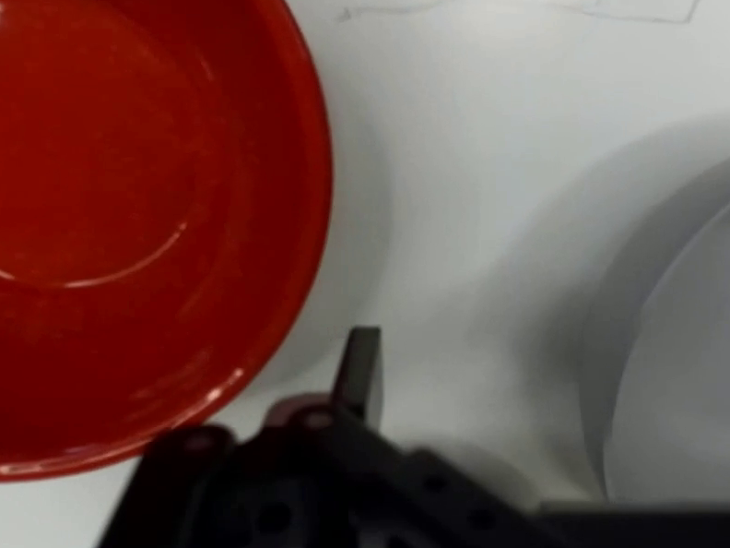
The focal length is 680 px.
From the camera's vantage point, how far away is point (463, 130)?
22.7 cm

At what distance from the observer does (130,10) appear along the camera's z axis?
8.05 inches

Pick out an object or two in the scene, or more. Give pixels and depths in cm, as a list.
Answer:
- red bowl (78, 162): 21.9 cm

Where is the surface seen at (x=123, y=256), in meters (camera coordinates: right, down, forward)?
(-0.077, -0.006, 0.228)

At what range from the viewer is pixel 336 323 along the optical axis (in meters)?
0.243

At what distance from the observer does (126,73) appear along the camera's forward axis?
8.37 inches

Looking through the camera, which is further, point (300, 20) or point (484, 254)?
point (484, 254)

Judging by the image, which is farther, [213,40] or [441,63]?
[441,63]

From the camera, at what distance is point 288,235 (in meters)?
0.187

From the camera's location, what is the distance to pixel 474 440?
260 millimetres

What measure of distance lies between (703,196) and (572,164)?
2.02 inches

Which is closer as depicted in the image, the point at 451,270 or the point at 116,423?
the point at 116,423

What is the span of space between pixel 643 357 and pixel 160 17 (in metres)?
0.204

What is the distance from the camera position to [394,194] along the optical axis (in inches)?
9.12

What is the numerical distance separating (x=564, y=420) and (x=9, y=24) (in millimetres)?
228

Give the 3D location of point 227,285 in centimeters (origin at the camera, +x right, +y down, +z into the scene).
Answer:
(-4.1, 0.4, 21.1)

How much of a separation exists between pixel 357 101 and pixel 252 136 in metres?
0.039

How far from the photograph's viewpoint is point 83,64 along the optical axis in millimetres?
211
